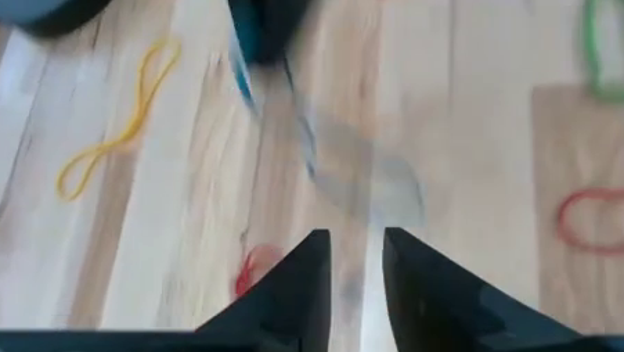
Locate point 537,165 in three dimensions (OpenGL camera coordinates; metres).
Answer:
(0.120, 0.006, -0.235)

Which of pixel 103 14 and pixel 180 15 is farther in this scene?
pixel 103 14

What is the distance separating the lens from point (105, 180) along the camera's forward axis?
13.24 inches

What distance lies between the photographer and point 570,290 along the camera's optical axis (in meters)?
0.212

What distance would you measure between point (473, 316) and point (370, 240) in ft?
0.623

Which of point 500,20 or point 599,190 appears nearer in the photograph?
point 599,190

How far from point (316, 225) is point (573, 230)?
0.447 ft

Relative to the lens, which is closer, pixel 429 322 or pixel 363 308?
pixel 429 322

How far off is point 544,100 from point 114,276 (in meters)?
0.292

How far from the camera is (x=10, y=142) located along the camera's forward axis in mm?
388

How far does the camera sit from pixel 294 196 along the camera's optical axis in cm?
27.9

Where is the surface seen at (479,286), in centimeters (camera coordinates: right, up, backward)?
(2.8, -1.9, -7.5)

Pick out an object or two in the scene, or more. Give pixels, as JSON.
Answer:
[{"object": "blurred band", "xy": [307, 139]}]

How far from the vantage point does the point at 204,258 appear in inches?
11.28

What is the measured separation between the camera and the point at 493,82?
0.258 metres

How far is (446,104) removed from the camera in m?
0.263

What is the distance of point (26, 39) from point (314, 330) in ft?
1.571

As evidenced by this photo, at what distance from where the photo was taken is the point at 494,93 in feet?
0.838
